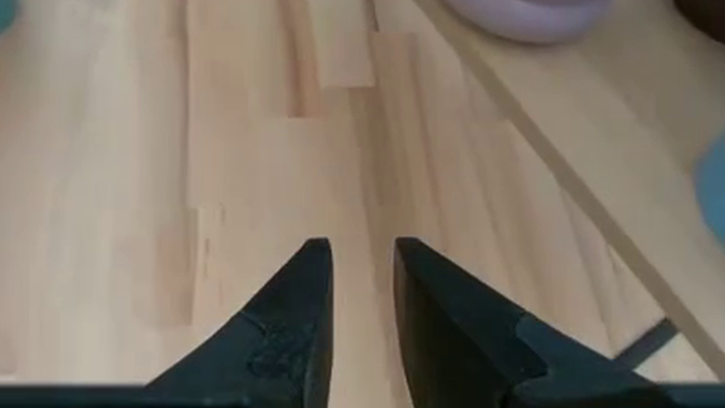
distance from camera to the spot at pixel [357, 297]? [cm] Roughly is fine.
37 centimeters
Guess how far the spot at pixel [713, 259] is from the lens. [cm] Roughly is fine.
25 centimeters
Quick one: the spot at pixel [398, 175] or the spot at pixel [551, 135], which is farther out from the camera?
the spot at pixel [398, 175]
How far away does the spot at pixel [356, 346] sit from the point where this was shot? [cm] Roughly is fine.
35 centimeters
How far into the scene is the spot at pixel [303, 70], counting from the camera? [cm] Roughly is fine.
42 centimeters
The spot at pixel [489, 121] is how far from the camera? [cm] Roughly is fine.
44 centimeters
